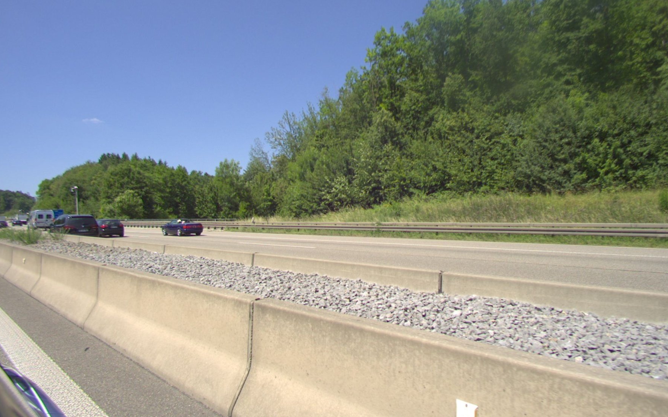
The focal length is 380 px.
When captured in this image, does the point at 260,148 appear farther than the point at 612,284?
Yes

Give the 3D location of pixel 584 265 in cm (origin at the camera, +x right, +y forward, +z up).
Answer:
(652, 975, -145)

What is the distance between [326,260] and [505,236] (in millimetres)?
11583

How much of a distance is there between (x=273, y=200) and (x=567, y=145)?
134ft

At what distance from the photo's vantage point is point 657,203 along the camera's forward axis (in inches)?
743

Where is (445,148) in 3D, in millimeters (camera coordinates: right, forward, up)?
(8963, 30230, 4663)

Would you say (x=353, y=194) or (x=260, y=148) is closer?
(x=353, y=194)

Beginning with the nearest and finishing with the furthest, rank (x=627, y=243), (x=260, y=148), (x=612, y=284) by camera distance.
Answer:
(x=612, y=284) → (x=627, y=243) → (x=260, y=148)

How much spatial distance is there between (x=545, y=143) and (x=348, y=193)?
1591 centimetres

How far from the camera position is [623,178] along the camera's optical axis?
22479 mm

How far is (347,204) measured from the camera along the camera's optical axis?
3558 cm

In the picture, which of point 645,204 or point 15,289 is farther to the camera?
point 645,204

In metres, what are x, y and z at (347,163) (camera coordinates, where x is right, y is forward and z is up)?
(1.38, 37.17, 4.37)

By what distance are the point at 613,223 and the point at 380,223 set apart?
40.2ft

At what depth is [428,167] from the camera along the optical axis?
31438 millimetres

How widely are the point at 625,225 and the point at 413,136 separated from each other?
937 inches

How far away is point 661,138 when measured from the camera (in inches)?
831

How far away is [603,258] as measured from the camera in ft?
37.0

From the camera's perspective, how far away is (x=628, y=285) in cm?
721

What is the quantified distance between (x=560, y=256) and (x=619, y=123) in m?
15.3

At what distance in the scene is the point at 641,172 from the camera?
21.3m

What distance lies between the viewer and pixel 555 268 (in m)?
9.38

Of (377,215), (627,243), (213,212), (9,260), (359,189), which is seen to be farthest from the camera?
(213,212)
